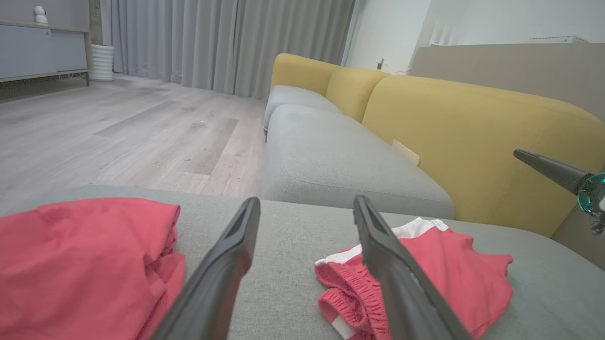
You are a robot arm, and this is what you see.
Estimate the camera's range to the shorts near (x=458, y=275). Answer in centimeters. Return JSON. Answer: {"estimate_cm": 28.5}
Estimate the camera's range to the spot at (x=346, y=148). Answer in centimeters. Return JSON. Answer: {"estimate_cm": 83.7}
Estimate the camera's range to the spot at (x=374, y=124). Answer in centimeters. Return JSON. Answer: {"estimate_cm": 146.6}
Estimate the camera's range to the spot at (x=287, y=136). Answer in centimeters. Return JSON. Answer: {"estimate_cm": 91.8}
Estimate the camera's range to the spot at (x=486, y=29). Answer in centimeters. Return JSON. Answer: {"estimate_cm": 147.4}
Estimate the camera's range to the spot at (x=486, y=333). Answer in centimeters. Return JSON. Answer: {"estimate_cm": 24.0}
I'd like to know which is nearer the camera: the spot at (x=203, y=91) or the spot at (x=172, y=247). Return JSON. Answer: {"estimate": "spot at (x=172, y=247)"}
How far apart, point to point, are the spot at (x=374, y=124) and the shorts near (x=458, y=275)? Answer in centimeters. Return JSON. Answer: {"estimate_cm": 127.2}
